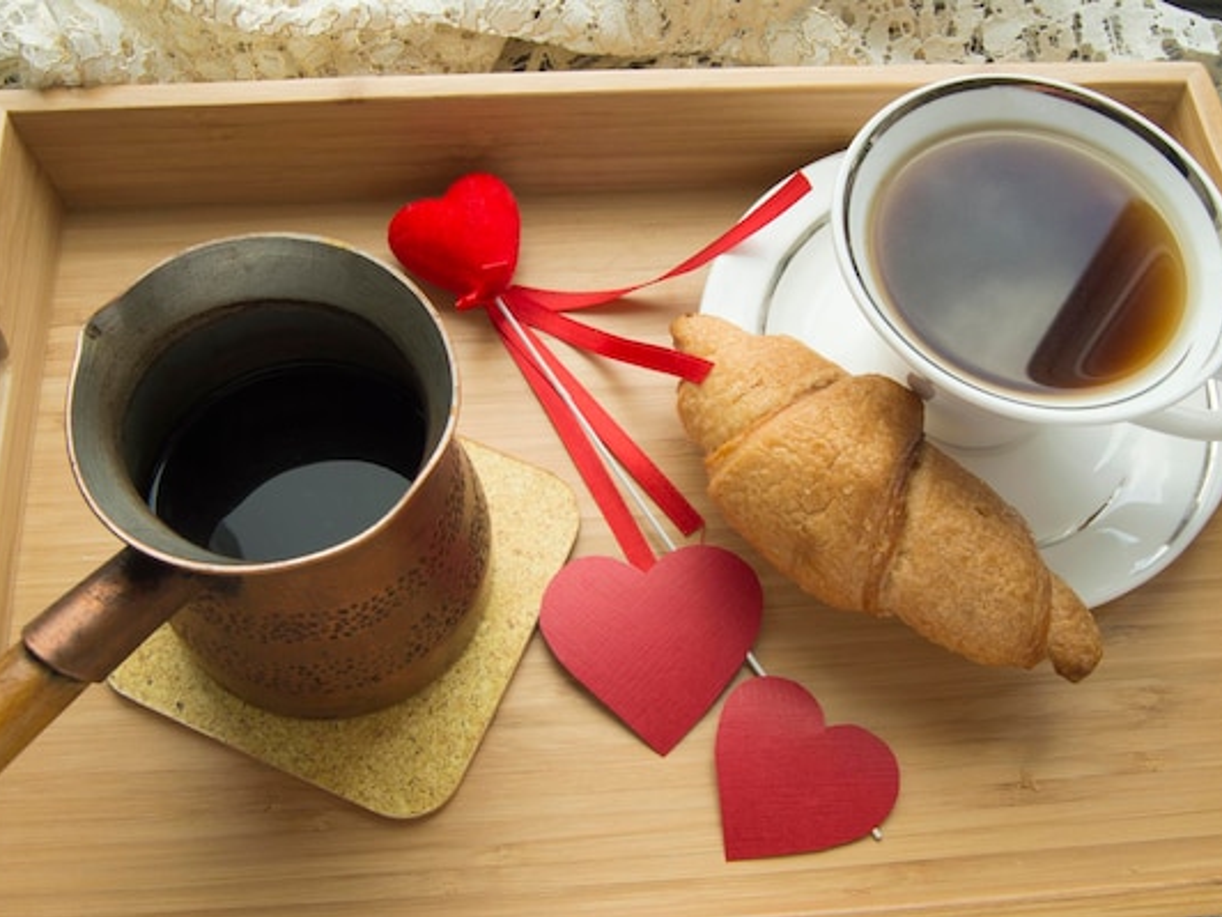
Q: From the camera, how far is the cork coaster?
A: It's 46.8 centimeters away.
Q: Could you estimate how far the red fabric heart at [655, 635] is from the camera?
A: 48.1 centimeters, roughly.
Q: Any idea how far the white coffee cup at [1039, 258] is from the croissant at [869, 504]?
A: About 8.0 centimeters.
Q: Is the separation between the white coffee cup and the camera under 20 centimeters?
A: No.
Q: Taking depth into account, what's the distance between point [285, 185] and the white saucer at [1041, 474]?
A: Straight line: 22.1 centimeters.
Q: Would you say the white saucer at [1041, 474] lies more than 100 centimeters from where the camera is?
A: No.
